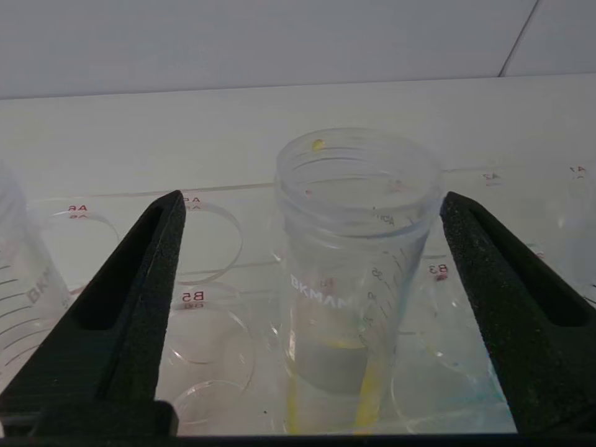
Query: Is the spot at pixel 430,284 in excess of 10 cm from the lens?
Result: yes
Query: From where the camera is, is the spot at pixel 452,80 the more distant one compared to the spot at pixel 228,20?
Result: yes
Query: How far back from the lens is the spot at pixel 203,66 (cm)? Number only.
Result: 27.0
